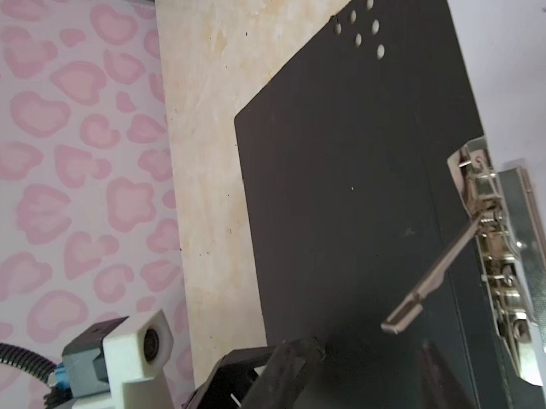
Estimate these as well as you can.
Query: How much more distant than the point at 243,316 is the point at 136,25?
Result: Approx. 288 millimetres
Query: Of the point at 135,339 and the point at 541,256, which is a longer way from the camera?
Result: The point at 135,339
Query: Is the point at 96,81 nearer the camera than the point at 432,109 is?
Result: No
